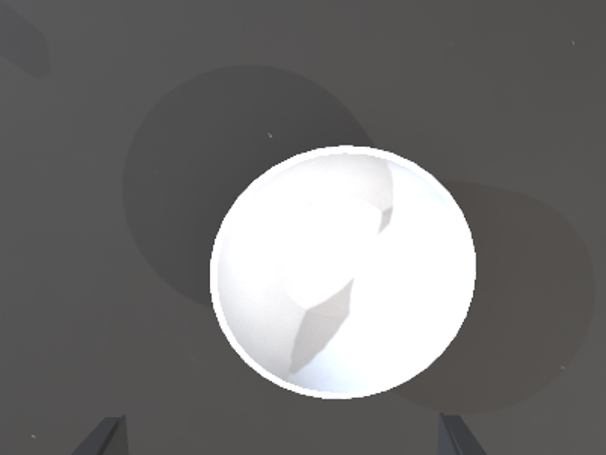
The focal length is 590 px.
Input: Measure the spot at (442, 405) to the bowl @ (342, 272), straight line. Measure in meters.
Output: 0.097 m
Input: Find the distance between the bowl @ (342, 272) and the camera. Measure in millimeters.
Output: 294 mm
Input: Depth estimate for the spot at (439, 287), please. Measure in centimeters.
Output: 28.2 cm
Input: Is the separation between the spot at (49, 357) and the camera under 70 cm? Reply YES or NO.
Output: YES
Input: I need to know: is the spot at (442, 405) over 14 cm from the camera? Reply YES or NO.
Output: YES
